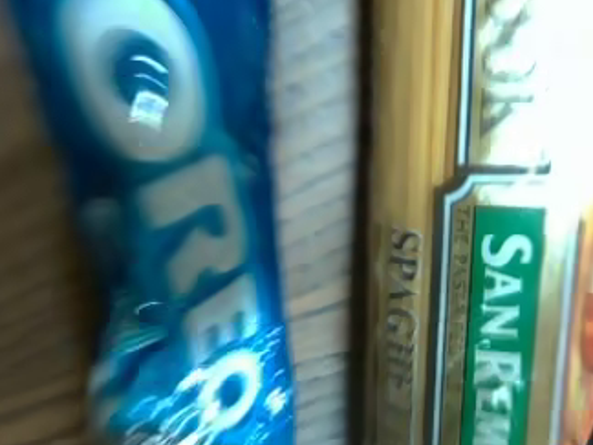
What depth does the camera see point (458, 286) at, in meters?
Point (458, 286) has a depth from the camera of 0.122 m.
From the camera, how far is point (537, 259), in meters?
The camera is separated from point (537, 259) by 0.117 m.
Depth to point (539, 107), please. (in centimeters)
In camera coordinates, point (539, 107) has a depth of 11.2 cm.
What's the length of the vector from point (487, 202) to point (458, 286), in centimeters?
The straight-line distance between point (487, 202) and point (458, 286) is 1.8 cm.
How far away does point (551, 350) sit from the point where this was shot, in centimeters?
In this image, the depth of point (551, 350) is roughly 11.9 cm.
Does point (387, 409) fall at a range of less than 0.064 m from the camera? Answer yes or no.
no
